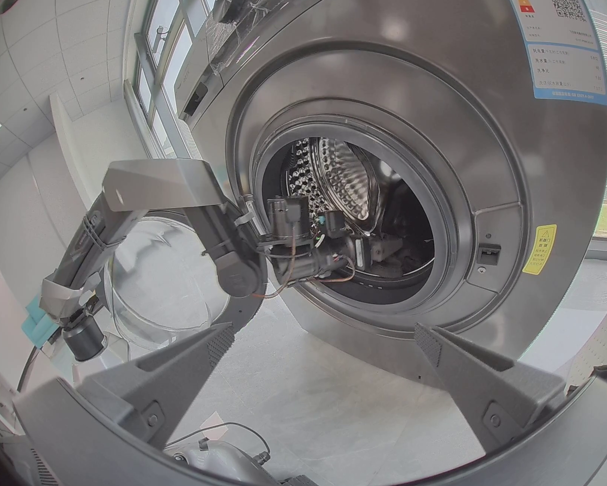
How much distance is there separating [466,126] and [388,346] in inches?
15.95

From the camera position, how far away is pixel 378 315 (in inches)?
12.62

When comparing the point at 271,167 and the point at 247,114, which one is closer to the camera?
the point at 247,114

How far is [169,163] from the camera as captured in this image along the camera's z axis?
0.190 metres

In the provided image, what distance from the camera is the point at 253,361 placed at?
66.5 cm

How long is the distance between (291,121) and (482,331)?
35.7cm

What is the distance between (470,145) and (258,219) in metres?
0.355

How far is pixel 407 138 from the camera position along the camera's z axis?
0.438ft

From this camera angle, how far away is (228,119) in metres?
0.250

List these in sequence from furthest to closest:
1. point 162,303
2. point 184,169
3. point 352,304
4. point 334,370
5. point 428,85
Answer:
point 334,370
point 162,303
point 352,304
point 184,169
point 428,85

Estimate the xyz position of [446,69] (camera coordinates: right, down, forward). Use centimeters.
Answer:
(9.3, -11.3, 7.7)

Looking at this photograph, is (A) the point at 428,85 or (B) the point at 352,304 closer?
(A) the point at 428,85

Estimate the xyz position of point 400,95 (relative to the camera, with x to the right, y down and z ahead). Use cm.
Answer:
(7.3, -11.2, 11.2)

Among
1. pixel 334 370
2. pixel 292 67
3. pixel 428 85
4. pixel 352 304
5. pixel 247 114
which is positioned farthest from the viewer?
pixel 334 370

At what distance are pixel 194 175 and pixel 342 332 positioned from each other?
0.457 metres

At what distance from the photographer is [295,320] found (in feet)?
2.483

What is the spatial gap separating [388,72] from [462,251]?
17.6 centimetres

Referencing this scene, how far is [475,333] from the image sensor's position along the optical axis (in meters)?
0.191

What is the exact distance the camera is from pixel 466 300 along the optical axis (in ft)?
0.597

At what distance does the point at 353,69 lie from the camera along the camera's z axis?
118 mm

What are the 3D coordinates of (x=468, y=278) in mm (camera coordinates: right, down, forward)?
(178, 43, 167)

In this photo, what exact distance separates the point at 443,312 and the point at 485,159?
20.5cm

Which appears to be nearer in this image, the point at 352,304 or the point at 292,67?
the point at 292,67
